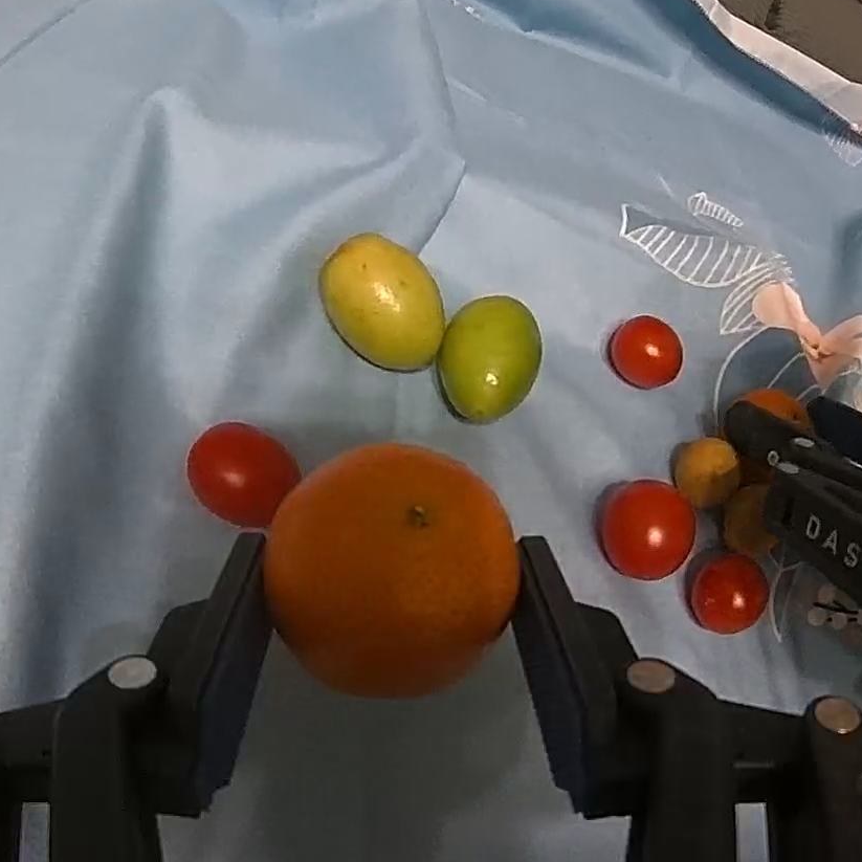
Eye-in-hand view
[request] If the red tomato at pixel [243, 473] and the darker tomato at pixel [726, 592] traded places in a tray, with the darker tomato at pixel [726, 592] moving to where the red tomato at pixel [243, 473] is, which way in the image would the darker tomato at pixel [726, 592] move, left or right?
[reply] Left.
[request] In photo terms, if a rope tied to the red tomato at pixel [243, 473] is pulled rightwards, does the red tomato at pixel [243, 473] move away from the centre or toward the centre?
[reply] Toward the centre.
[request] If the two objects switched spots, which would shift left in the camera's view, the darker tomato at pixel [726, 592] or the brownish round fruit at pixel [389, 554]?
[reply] The darker tomato.
